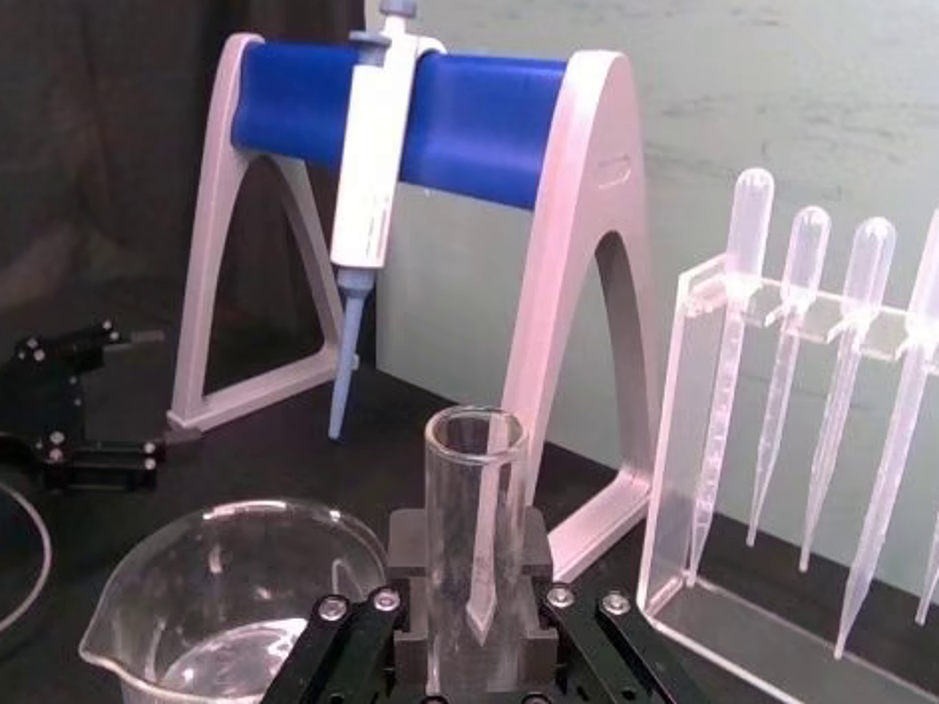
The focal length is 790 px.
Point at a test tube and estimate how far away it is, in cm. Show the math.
Position in the image: (476, 444)
Opposite edges: (428, 552), (522, 552)
Span in the image = 522 - 428 = 94 px
Real span: about 1.6 cm
Distance = focal length * real span / span in the image = 790 * 1.6 / 94 = 13.4 cm
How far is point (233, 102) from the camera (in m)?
0.52
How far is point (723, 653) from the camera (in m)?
0.37
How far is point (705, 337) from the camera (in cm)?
33.8
